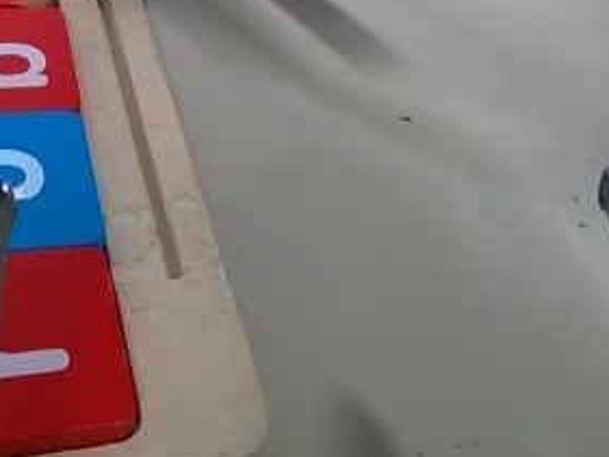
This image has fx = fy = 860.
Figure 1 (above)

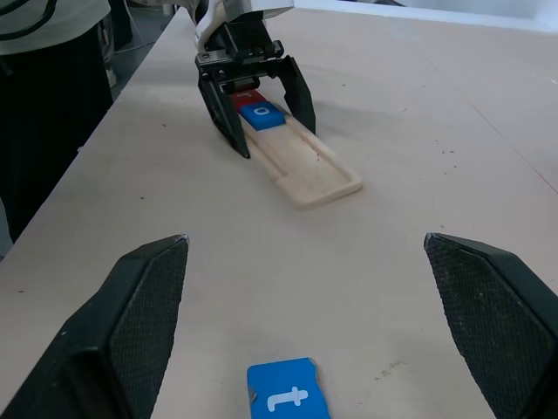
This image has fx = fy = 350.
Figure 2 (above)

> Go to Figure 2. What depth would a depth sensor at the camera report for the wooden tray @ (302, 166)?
267mm.
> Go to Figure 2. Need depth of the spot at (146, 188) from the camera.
238mm.
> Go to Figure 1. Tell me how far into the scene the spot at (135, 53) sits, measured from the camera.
176mm.
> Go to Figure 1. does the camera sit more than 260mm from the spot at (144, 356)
No.
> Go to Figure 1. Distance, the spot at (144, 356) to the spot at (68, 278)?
17mm.
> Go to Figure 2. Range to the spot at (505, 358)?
69mm.
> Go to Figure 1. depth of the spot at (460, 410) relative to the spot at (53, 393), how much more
25mm.
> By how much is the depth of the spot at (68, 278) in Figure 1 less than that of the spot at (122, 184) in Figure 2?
111mm.
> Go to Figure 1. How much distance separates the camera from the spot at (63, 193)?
139mm.
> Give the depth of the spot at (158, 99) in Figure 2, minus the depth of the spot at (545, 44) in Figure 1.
106mm.
